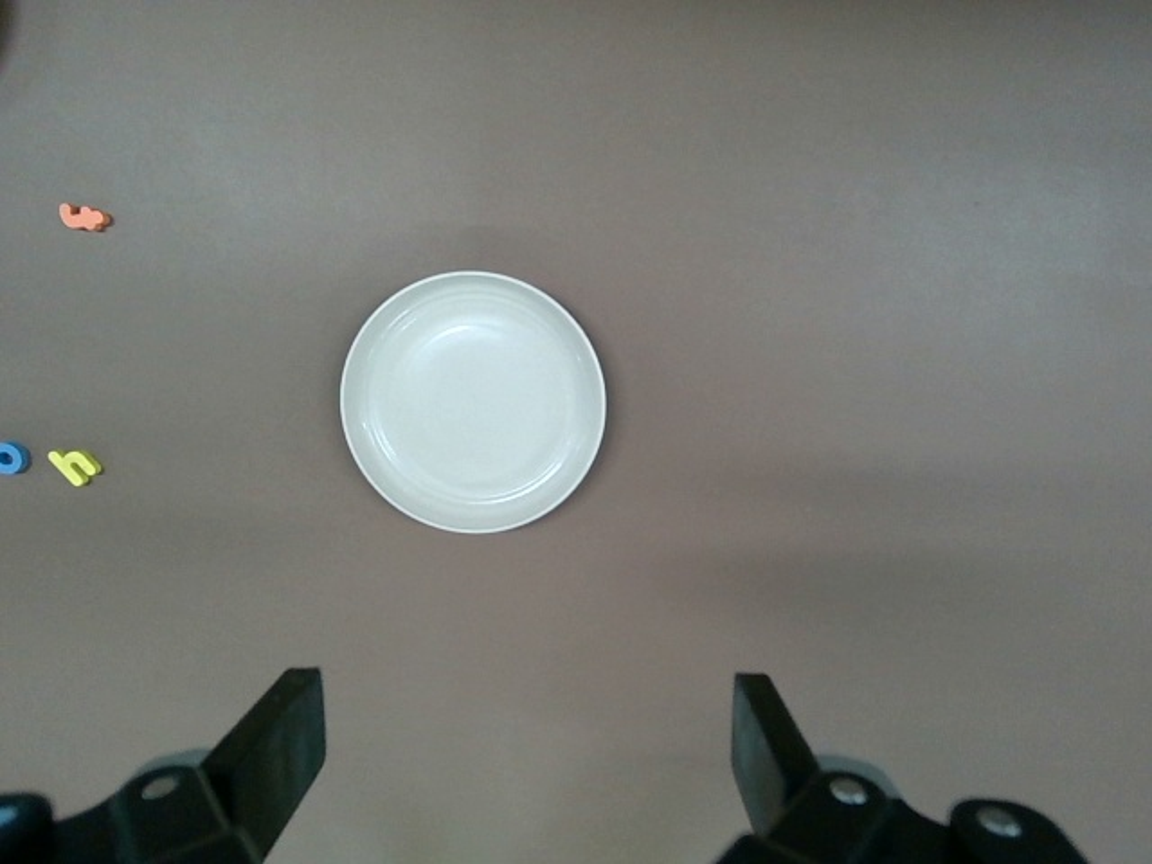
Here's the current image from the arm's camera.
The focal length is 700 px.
true width of the beige plate at x=472, y=402 = 200 millimetres
estimated depth of the beige plate at x=472, y=402 = 541 millimetres
